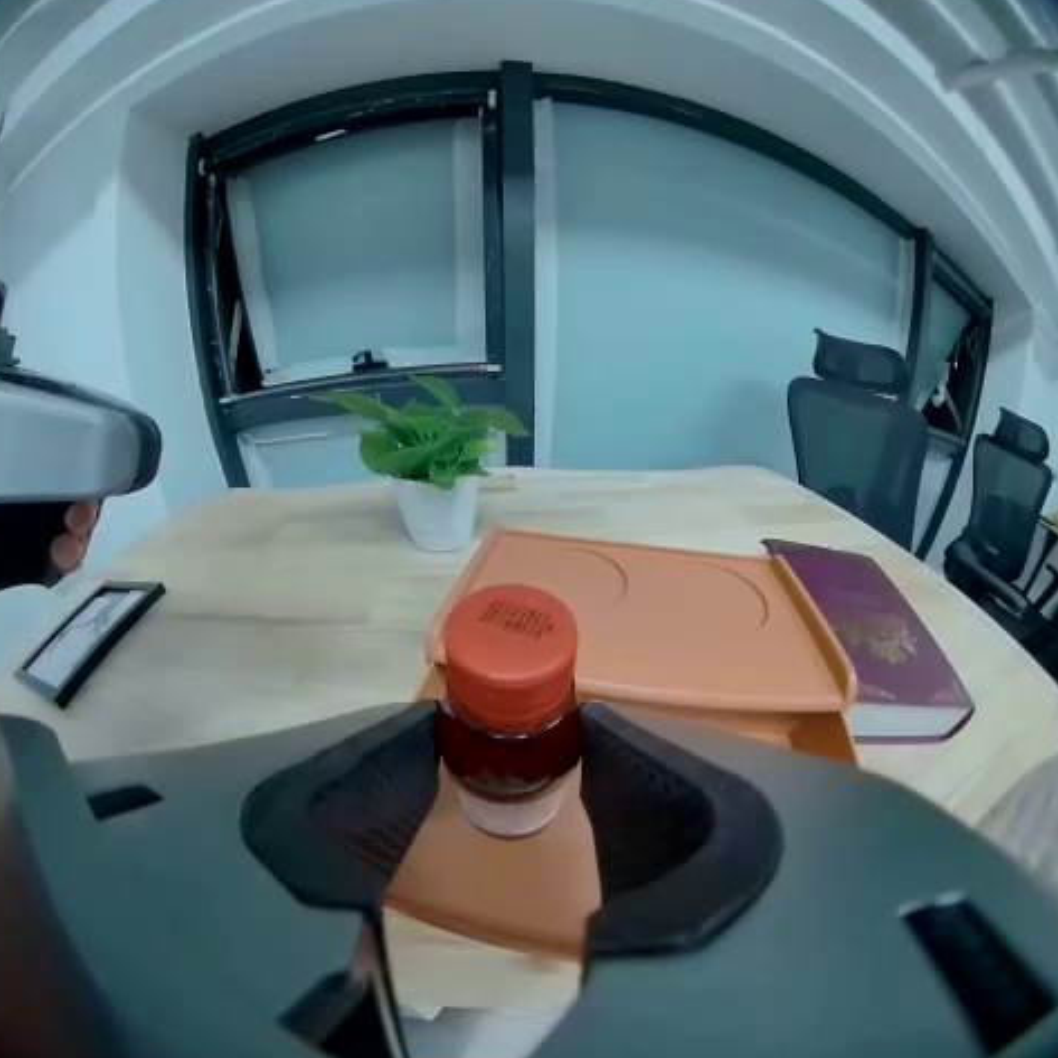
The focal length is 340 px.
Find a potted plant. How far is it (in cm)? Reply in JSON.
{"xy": [428, 448], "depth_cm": 31.4}
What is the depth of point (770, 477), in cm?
65.4
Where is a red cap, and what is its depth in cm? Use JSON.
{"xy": [513, 638], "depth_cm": 8.6}
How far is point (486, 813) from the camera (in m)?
0.106
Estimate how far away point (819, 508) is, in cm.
50.7
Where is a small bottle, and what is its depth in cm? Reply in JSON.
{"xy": [508, 725], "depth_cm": 8.5}
